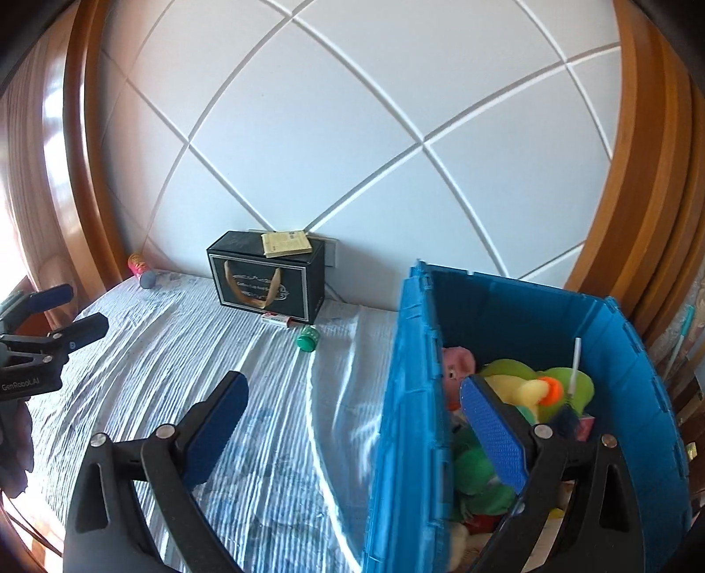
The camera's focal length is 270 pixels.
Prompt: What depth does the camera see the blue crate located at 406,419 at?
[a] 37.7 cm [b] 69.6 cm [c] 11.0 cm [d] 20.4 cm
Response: [d] 20.4 cm

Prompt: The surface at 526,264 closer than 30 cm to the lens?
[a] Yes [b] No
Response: [b] No

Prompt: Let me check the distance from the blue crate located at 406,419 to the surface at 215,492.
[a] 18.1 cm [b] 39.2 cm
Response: [b] 39.2 cm

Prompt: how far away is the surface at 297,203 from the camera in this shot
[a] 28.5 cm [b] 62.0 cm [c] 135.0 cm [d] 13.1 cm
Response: [b] 62.0 cm

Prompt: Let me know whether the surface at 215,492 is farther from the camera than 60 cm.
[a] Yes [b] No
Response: [b] No

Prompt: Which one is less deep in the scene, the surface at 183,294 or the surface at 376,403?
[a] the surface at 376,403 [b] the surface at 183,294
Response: [a] the surface at 376,403

